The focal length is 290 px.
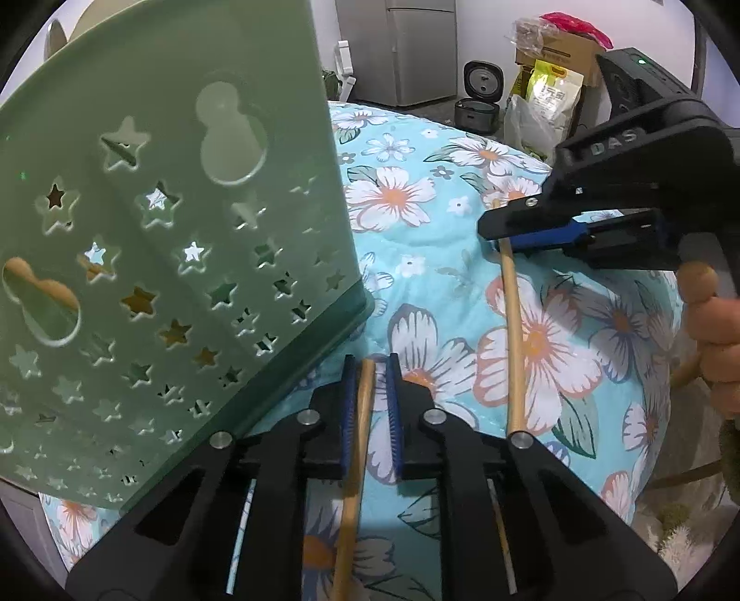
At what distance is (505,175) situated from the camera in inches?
7.65

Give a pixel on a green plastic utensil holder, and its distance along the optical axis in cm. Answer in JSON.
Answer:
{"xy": [162, 231], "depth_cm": 5.0}

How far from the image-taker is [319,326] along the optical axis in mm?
119

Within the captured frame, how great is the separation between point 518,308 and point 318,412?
0.10m

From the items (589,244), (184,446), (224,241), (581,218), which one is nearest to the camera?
(224,241)

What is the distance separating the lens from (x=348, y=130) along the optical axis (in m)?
0.26

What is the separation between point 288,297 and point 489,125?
166.3cm

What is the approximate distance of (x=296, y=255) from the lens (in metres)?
0.09

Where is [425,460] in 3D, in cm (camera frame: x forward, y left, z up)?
(6.7, -1.5, -4.5)

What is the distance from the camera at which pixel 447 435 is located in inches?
2.80

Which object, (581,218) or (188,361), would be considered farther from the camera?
(581,218)

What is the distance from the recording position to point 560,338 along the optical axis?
0.12 meters

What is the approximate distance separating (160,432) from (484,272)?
0.17 meters

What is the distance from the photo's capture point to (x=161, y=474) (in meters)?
0.08

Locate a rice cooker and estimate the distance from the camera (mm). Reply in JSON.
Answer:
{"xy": [479, 93], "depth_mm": 1282}

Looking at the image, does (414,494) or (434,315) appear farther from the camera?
(434,315)

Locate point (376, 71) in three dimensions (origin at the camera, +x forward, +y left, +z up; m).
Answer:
(1.504, -0.033, 1.515)

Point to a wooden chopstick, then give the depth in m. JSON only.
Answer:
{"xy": [361, 439], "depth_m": 0.100}

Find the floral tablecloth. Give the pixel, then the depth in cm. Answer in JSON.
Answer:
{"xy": [416, 194], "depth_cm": 18.8}

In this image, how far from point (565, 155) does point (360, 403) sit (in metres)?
0.13

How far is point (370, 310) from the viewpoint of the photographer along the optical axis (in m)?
0.14

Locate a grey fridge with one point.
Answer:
(398, 46)
